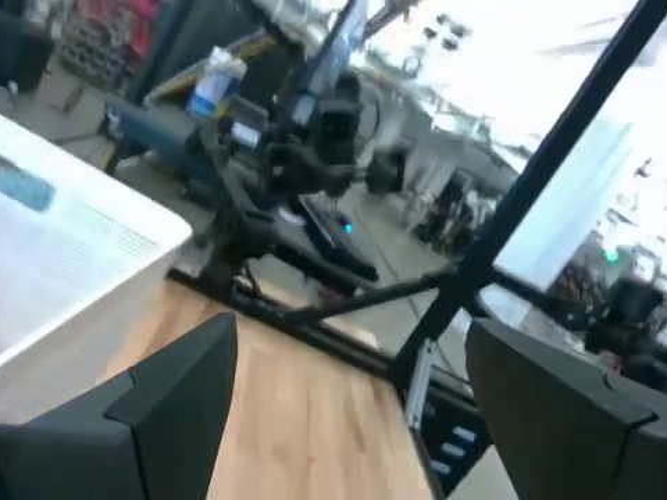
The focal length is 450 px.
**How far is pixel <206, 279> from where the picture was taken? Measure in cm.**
71.0 cm.

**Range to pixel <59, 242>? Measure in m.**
0.313 m.

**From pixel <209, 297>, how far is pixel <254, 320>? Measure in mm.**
84 mm.

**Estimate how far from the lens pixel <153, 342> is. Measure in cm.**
55.9 cm.

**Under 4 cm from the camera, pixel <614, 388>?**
No.

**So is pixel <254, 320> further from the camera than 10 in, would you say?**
Yes.

